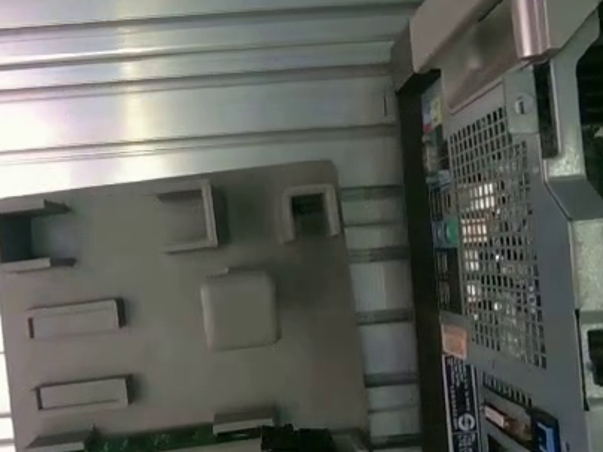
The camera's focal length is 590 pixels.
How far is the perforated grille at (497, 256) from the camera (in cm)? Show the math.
Physical size: about 11.1 cm
Edges: (484, 116), (507, 354)
Apparent size = sqrt((507 - 484)^2 + (354 - 116)^2) = 239 px
Distance from the camera = focal length * physical size / apparent size = 590 * 11.1 / 239 = 27.4 cm
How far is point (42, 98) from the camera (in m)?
0.38
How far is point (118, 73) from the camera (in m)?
0.38
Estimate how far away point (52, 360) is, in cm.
35.7
